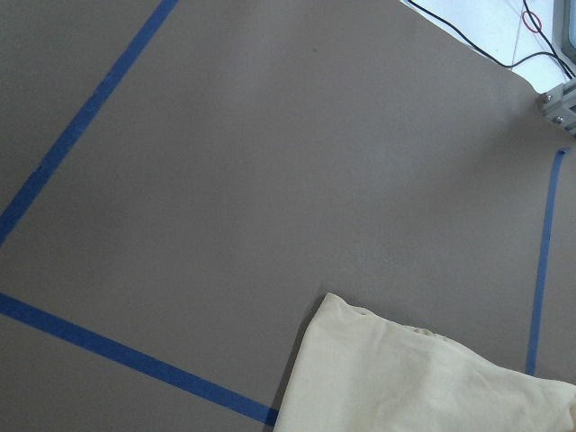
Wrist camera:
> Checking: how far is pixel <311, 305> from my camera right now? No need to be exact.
30 cm
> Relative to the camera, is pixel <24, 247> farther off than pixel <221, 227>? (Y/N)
N
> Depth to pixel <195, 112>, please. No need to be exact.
31 cm
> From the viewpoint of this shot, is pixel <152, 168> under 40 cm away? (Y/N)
Y
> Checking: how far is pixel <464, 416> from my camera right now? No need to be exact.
30 cm
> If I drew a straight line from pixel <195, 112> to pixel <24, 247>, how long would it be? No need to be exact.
14 cm
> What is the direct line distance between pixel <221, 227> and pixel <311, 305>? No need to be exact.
8 cm
